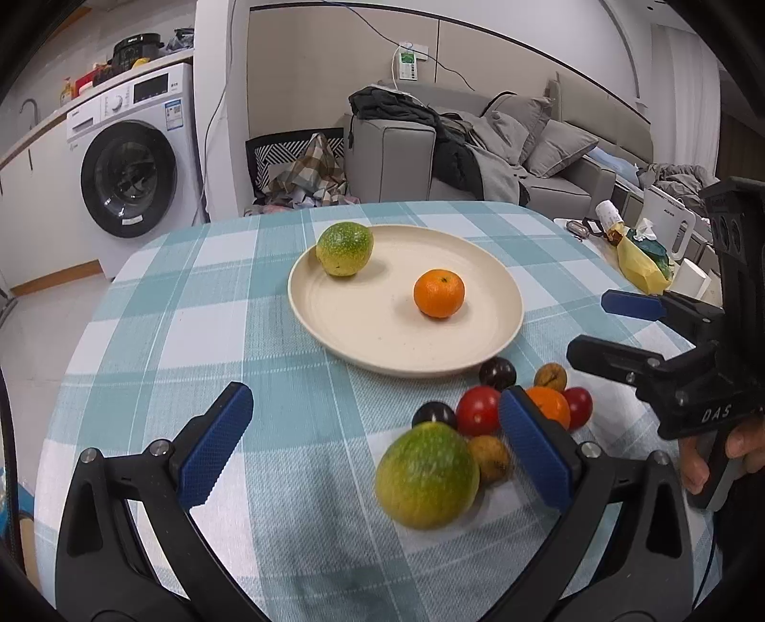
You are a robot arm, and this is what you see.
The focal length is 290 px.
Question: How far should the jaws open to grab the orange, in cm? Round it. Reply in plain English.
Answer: Something like 4 cm.

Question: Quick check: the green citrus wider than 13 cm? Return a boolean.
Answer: false

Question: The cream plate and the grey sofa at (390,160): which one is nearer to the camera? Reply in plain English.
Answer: Closer: the cream plate

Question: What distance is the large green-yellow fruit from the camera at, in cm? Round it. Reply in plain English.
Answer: 10 cm, roughly.

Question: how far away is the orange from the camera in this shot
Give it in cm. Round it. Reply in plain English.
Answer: Depth: 22 cm.

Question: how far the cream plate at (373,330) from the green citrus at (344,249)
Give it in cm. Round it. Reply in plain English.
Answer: About 7 cm.

